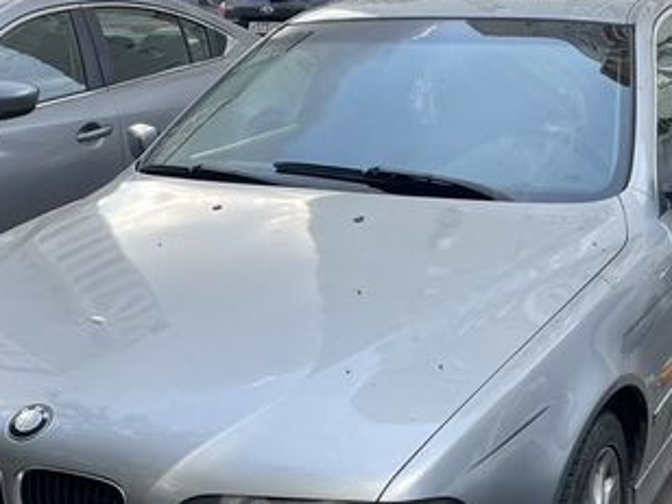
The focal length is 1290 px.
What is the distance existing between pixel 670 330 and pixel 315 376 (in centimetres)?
126

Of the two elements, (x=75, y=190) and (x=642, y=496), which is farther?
(x=75, y=190)

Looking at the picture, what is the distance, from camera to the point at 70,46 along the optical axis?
621 cm

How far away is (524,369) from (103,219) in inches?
61.3

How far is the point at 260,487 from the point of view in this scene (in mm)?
2431

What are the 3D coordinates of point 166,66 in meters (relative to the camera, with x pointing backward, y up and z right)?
(-6.69, 0.93, -0.85)

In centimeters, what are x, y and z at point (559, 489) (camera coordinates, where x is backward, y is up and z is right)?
(-271, -51, 48)

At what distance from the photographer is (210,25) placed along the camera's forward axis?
7122 millimetres

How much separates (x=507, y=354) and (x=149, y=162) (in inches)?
72.8

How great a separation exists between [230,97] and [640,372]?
6.15ft

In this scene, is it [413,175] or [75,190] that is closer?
[413,175]

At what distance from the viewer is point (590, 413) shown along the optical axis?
9.32 feet

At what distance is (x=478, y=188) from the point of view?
12.0ft

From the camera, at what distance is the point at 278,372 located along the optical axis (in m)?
2.73

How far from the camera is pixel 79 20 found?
20.6ft

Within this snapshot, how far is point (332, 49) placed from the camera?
4387 millimetres

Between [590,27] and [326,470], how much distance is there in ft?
7.14

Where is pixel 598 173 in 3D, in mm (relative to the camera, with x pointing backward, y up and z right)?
(-3622, 217, 734)

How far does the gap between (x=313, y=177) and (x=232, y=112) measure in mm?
631

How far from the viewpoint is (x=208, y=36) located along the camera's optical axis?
709cm
